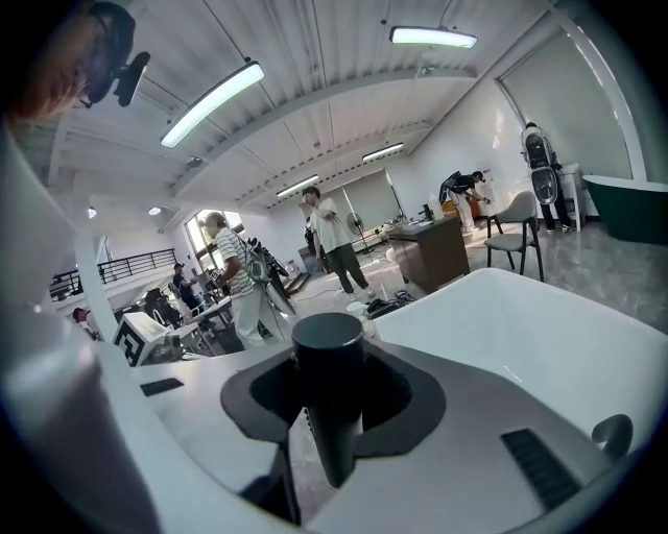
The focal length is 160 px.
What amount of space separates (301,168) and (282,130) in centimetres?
150.7

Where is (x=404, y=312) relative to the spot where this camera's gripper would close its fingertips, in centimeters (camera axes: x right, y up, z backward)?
(33.4, -18.8, -58.9)

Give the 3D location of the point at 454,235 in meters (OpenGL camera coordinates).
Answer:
(1.100, 0.244, -1.250)

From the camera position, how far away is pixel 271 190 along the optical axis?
152.26 inches

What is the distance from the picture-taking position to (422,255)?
1.290 m

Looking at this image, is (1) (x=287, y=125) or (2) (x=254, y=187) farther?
(2) (x=254, y=187)

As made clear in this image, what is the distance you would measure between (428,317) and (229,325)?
2.735 meters

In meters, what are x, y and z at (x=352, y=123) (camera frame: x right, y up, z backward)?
(0.344, 2.802, -2.597)

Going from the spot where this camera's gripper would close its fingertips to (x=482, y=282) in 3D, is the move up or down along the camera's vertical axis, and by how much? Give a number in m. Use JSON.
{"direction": "down", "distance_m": 0.050}

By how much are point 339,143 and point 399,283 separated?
3.399 metres

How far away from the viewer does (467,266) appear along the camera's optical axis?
1.299 metres

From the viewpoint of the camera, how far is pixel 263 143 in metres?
2.225

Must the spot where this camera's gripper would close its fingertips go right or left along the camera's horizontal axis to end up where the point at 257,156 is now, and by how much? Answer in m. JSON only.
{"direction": "left", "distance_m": 1.482}

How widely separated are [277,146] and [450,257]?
325.6 centimetres

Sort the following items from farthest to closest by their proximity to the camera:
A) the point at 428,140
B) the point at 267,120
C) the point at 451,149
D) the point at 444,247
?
the point at 428,140, the point at 451,149, the point at 267,120, the point at 444,247

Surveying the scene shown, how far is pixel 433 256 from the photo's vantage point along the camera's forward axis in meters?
1.285

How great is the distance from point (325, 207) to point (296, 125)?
5.496 feet

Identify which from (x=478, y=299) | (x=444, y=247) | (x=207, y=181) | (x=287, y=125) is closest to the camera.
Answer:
(x=478, y=299)

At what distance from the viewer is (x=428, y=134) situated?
11.046ft

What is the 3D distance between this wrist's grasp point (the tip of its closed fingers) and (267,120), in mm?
2628

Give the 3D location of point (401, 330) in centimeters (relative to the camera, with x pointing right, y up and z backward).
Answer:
(31.4, -32.6, -68.5)

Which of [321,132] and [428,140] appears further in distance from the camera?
[428,140]

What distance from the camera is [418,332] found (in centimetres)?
67.4

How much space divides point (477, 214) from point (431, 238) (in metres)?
3.621

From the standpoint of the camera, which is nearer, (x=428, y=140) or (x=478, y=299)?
(x=478, y=299)

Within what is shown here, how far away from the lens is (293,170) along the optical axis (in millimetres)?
3641

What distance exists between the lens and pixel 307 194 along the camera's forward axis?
205.9cm
